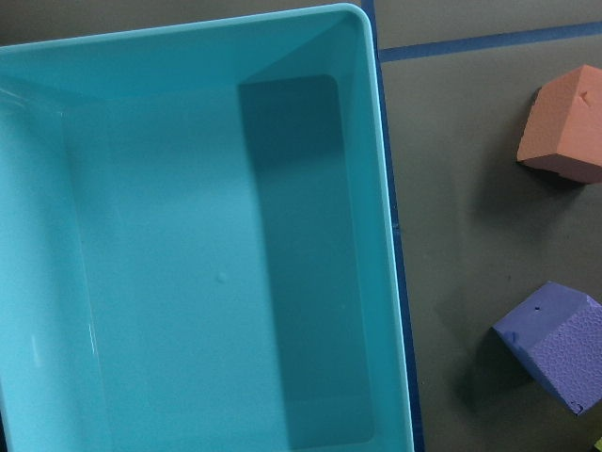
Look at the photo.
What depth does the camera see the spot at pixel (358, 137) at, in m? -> Maybe 0.300 m.
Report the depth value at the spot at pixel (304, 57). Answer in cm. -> The camera is 30.4 cm from the spot at pixel (304, 57).
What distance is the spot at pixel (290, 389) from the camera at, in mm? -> Depth: 365 mm.
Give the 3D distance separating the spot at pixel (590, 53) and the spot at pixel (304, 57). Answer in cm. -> It comes to 23.1 cm.
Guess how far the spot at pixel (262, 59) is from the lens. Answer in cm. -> I'd estimate 30.0 cm.
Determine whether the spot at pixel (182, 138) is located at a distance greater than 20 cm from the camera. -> Yes.
